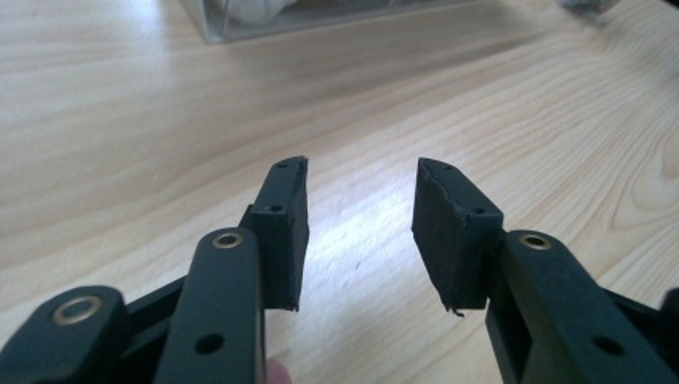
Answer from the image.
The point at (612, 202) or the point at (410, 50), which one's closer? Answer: point at (612, 202)
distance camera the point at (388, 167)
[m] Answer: 0.174
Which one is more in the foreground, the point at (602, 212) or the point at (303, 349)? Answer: point at (303, 349)
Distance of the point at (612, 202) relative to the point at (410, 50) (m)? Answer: 0.151
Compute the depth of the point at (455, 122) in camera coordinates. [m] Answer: 0.202
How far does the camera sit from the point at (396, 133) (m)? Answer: 0.188
